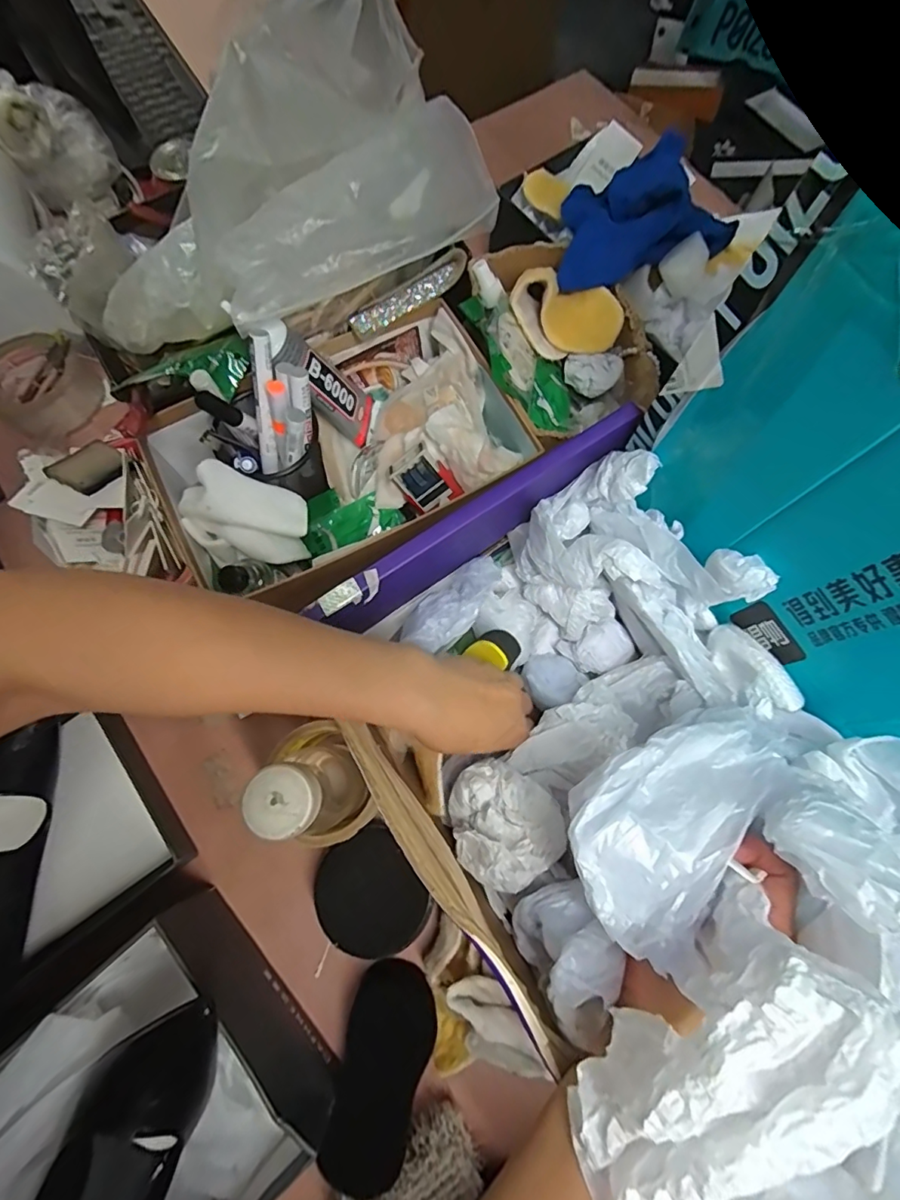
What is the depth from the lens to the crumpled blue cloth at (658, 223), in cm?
48.1
